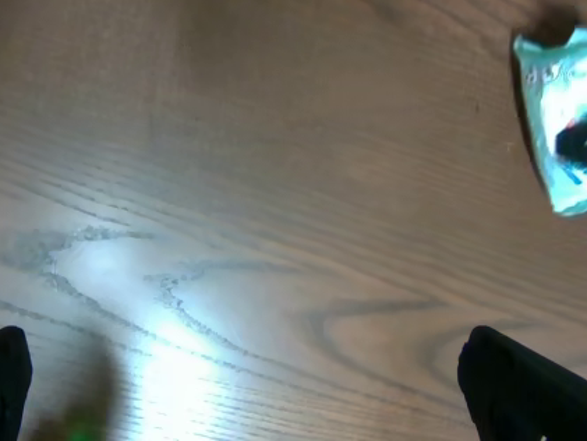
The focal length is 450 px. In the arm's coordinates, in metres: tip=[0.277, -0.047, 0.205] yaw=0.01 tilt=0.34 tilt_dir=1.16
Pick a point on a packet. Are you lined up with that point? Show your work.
Packet: pixel (579, 76)
Where the gripper would land: (196, 194)
Offset right in the image: about 0.255 m
Offset up in the image: about 0.082 m
Image right, in the arm's axes = (cos(yaw), sin(yaw)) = (cos(0.01), sin(0.01)) = (1.000, 0.010)
Image up, in the arm's axes = (-sin(yaw), cos(yaw)) = (-0.010, 1.000)
Move = offset right * image right + offset up * image up = 0.255 * (1.000, 0.010) + 0.082 * (-0.010, 1.000) = (0.254, 0.085) m
Goal = tip + move = (0.277, -0.047) + (0.254, 0.085) = (0.531, 0.038) m
Length of the move = sqrt(0.254^2 + 0.085^2) = 0.268 m
Lined up (within 0.02 m)? 0.268 >= 0.02, so no
